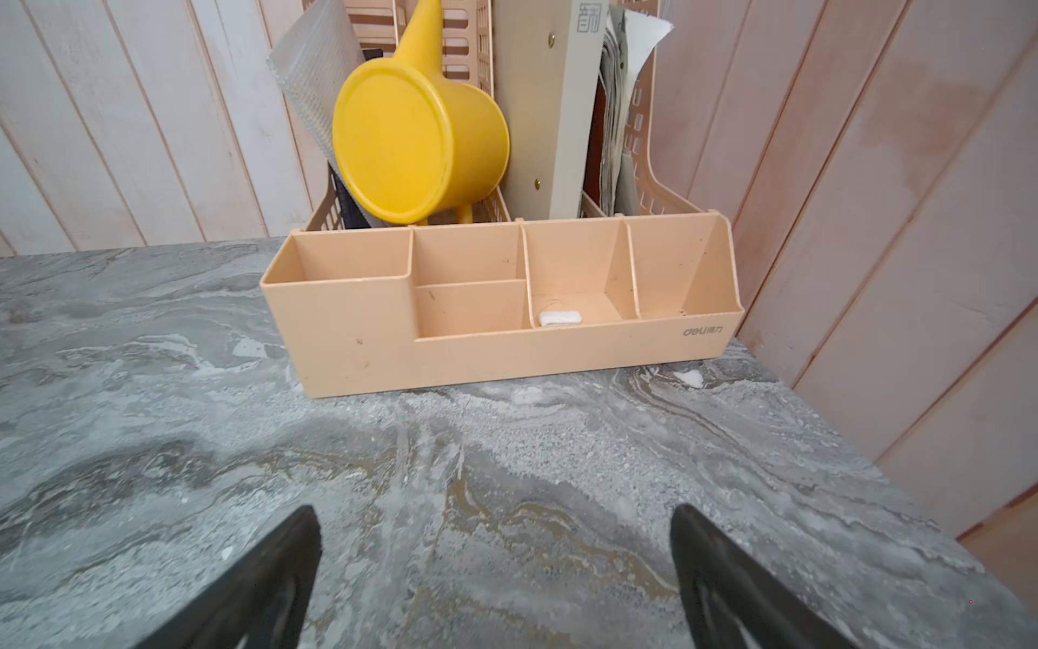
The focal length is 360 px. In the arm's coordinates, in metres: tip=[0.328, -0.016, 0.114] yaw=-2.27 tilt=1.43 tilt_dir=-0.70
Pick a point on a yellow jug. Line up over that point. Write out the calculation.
Yellow jug: at (419, 145)
Going straight down, the gripper lands: below the picture
Error right in the picture ~ -0.056 m
Error up in the picture ~ 0.213 m
Picture right, in the arm's axes = (cos(yaw), sin(yaw)) = (cos(-2.27), sin(-2.27)) = (-0.644, -0.765)
Picture up, in the arm's axes = (-sin(yaw), cos(yaw)) = (0.765, -0.644)
Move = error right * picture right + error up * picture up = -0.056 * (-0.644, -0.765) + 0.213 * (0.765, -0.644) = (0.199, -0.094) m
Target = tip + move = (0.328, -0.016) + (0.199, -0.094) = (0.527, -0.110) m
Length of the move = sqrt(0.199**2 + (-0.094)**2) = 0.220 m
Lined up already (within 0.02 m)? 0.220 >= 0.02, so no
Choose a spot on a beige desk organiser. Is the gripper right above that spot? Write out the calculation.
Beige desk organiser: at (505, 360)
Going straight down, the gripper lands: below the picture
Error right in the picture ~ 0.001 m
Error up in the picture ~ 0.157 m
Picture right, in the arm's axes = (cos(yaw), sin(yaw)) = (cos(-2.27), sin(-2.27)) = (-0.644, -0.765)
Picture up, in the arm's axes = (-sin(yaw), cos(yaw)) = (0.765, -0.644)
Move = error right * picture right + error up * picture up = 0.001 * (-0.644, -0.765) + 0.157 * (0.765, -0.644) = (0.119, -0.102) m
Target = tip + move = (0.328, -0.016) + (0.119, -0.102) = (0.447, -0.118) m
Length of the move = sqrt(0.119**2 + (-0.102)**2) = 0.157 m
Lined up (within 0.02 m)? 0.157 >= 0.02, so no
